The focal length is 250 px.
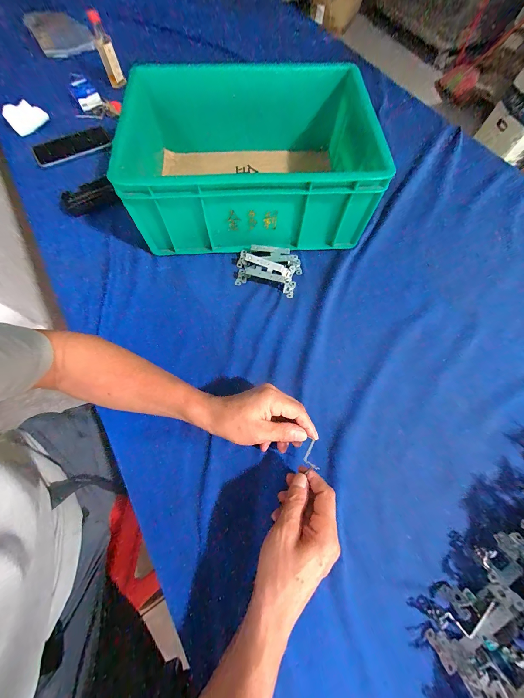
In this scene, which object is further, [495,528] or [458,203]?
[458,203]

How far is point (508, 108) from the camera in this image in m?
1.281

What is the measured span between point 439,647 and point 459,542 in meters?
0.106

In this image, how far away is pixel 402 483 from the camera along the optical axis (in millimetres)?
341

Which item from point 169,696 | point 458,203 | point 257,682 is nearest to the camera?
point 257,682

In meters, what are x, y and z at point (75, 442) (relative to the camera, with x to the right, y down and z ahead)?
(-0.226, 0.113, 0.301)

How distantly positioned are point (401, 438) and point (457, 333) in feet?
0.675

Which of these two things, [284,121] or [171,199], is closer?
[171,199]

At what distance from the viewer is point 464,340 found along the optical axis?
1.333 feet

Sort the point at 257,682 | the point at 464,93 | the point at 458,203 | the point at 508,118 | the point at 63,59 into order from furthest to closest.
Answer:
the point at 464,93 → the point at 508,118 → the point at 63,59 → the point at 458,203 → the point at 257,682

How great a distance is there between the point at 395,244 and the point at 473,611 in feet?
1.735

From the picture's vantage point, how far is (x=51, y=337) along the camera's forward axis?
309mm

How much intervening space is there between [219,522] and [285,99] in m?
0.750

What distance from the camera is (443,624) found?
27.6cm

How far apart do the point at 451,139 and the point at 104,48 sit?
32.69 inches

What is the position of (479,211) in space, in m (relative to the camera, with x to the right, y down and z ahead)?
(0.440, -0.279, 0.504)

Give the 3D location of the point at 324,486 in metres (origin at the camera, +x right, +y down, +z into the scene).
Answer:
(0.069, 0.153, 0.278)

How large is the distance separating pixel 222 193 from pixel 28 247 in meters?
0.702

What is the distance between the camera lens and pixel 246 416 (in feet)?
0.960

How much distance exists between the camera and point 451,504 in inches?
13.04

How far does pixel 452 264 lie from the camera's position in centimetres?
46.5

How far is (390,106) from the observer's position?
2.077 feet
